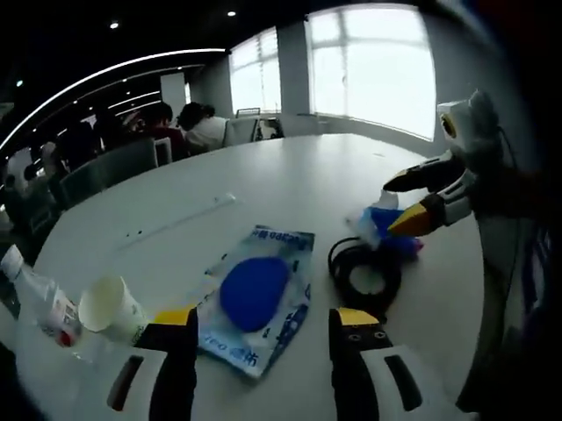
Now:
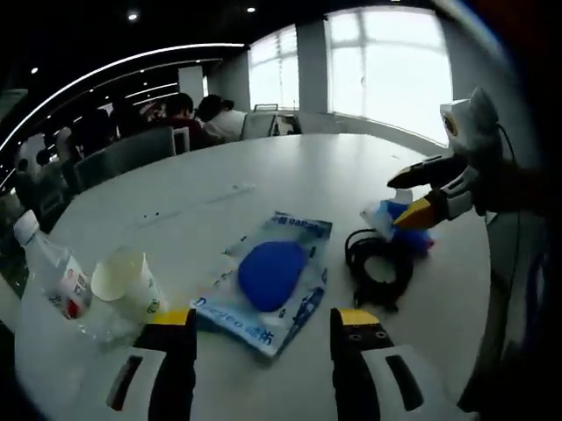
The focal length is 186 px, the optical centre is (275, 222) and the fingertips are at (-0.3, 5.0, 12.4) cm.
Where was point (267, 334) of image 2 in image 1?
[251, 355]
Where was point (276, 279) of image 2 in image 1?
[258, 297]
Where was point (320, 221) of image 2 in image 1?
[300, 232]
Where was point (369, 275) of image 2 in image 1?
[354, 287]
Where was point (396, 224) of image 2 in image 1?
[388, 231]
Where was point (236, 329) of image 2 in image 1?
[220, 352]
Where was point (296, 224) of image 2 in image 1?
[277, 237]
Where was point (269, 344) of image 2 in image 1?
[254, 365]
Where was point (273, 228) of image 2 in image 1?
[254, 243]
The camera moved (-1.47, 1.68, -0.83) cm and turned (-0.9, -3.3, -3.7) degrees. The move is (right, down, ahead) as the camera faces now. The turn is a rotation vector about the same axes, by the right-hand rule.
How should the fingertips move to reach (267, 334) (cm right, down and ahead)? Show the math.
Same point in image 1: (251, 355)
Lens distortion: too large to triangulate
Estimated depth ≈ 16.0 cm
Right of the camera ≈ -0.8 cm
Down from the camera ≈ 11.1 cm
From the fingertips = (right, down, depth) - fingertips = (-0.8, 11.1, 16.0) - (-0.3, 5.0, 12.4) = (-0.5, 6.1, 3.6) cm
Between the fingers? no
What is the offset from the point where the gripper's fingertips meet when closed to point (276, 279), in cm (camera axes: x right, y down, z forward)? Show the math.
Same point in image 1: (258, 297)
Lens distortion: too large to triangulate
Estimated depth ≈ 21.7 cm
Right of the camera ≈ 0.1 cm
Down from the camera ≈ 6.8 cm
From the fingertips = (right, down, depth) - fingertips = (0.1, 6.8, 21.7) - (-0.3, 5.0, 12.4) = (0.4, 1.8, 9.3) cm
Between the fingers? no
